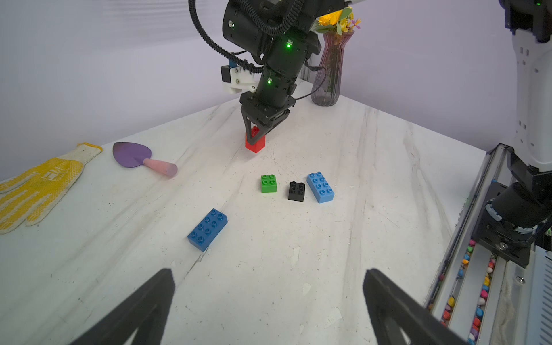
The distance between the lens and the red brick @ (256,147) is 43.4 centimetres.
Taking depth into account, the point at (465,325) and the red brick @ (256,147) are 42.6 centimetres apart.
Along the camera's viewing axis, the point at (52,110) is 44.8 centimetres out.
